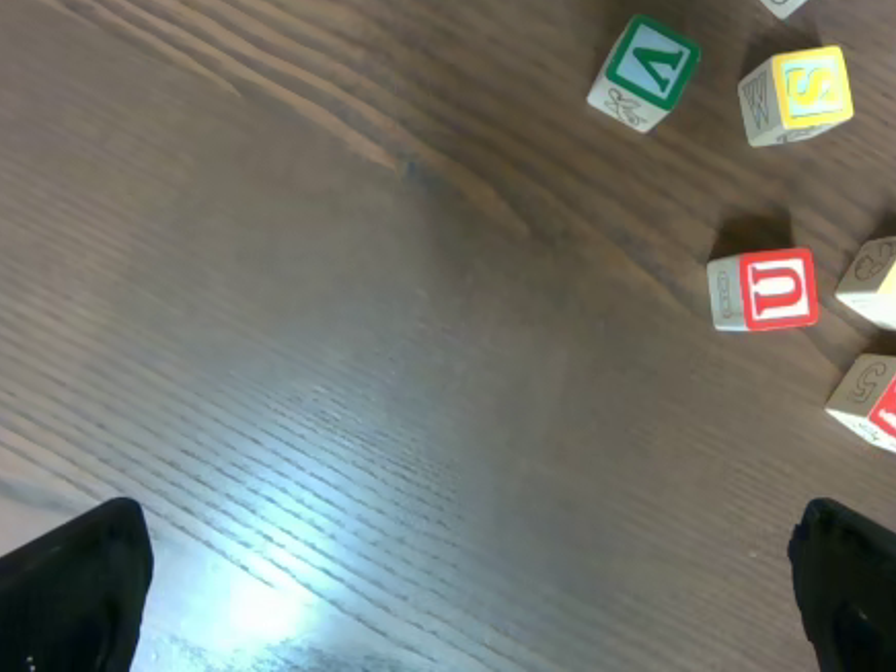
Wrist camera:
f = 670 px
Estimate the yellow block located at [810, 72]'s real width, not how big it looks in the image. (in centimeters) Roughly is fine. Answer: About 3 cm, judging by the image.
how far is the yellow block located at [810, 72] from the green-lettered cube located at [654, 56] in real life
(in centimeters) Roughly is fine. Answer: Estimated: 6 cm.
